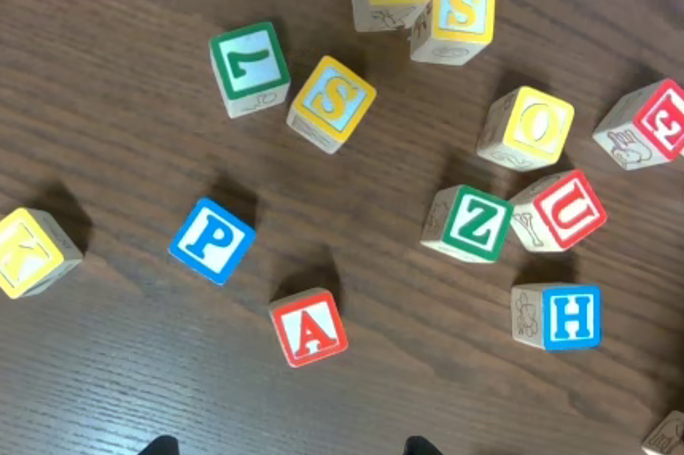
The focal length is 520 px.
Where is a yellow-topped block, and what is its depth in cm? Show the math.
Location: (24, 250)
Edge pixels: (2, 221), (50, 283)
Apparent size = sqrt((50 - 2)**2 + (283 - 221)**2) = 78 px
Physical size ~ 3.3 cm
Depth = focal length * physical size / apparent size = 520 * 3.3 / 78 = 22.0 cm
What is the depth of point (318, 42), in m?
0.265
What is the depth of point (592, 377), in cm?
28.8
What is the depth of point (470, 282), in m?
0.279
